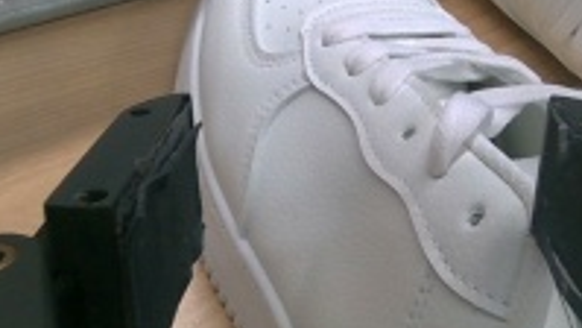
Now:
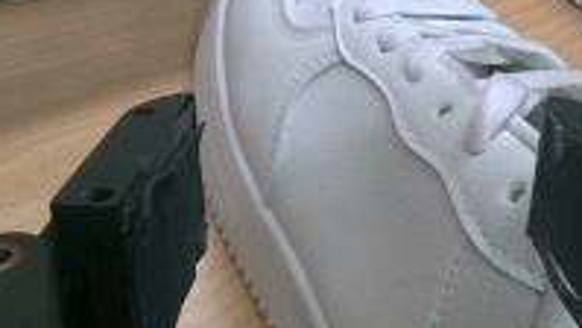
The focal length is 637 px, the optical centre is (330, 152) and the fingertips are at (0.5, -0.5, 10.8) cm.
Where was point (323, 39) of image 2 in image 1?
[292, 65]
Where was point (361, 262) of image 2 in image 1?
[332, 291]
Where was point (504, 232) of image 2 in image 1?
[464, 258]
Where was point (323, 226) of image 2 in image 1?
[296, 255]
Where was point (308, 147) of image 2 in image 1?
[279, 175]
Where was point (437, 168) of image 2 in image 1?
[400, 193]
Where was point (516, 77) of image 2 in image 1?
[479, 96]
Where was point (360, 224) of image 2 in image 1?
[331, 252]
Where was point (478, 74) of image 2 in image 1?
[446, 93]
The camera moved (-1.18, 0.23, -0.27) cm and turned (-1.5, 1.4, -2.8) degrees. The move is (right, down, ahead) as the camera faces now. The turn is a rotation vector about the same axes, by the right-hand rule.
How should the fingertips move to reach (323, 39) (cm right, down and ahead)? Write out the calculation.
Same point in image 1: (292, 65)
Lens distortion: small
Corrected for the turn = (292, 65) rotated by (1.5, -1.4, 2.8) degrees = (281, 46)
Parallax in x = 281 - 323 = -42 px
Pixels from centre = 281 - 330 = -49 px
Depth = (focal length * move right - pixels from centre * move ahead) / parallax = (637 * (-1.18) - (-49) * (-0.27)) / (-42) = (-751.66 - 13.23) / (-42) = -764.89 / (-42) = 18.2 cm
Right of the camera = (x - centre x) * depth / focal length = (323 - 330) * 18.2 / 637 = -0.2 cm
Down from the camera = (y - centre y) * depth / focal length = (39 - 152) * 18.2 / 637 = -3.2 cm
From the fingertips = (right, down, depth) - fingertips = (-0.2, -3.2, 18.2) - (0.5, -0.5, 10.8) = (-0.7, -2.7, 7.4) cm
Between the fingers? no
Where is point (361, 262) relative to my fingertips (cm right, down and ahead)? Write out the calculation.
Same point in image 1: (332, 291)
Lens distortion: small
Corrected for the turn = (332, 291) rotated by (1.5, -1.4, 2.8) degrees = (310, 273)
Parallax in x = 310 - 361 = -51 px
Pixels from centre = 310 - 330 = -20 px
Depth = (focal length * move right - pixels from centre * move ahead) / parallax = (637 * (-1.18) - (-20) * (-0.27)) / (-51) = (-751.66 - 5.4) / (-51) = -757.06 / (-51) = 14.8 cm
Right of the camera = (x - centre x) * depth / focal length = (361 - 330) * 14.8 / 637 = 0.7 cm
Down from the camera = (y - centre y) * depth / focal length = (262 - 152) * 14.8 / 637 = 2.6 cm
From the fingertips = (right, down, depth) - fingertips = (0.7, 2.6, 14.8) - (0.5, -0.5, 10.8) = (0.2, 3.1, 4.0) cm
Between the fingers? no
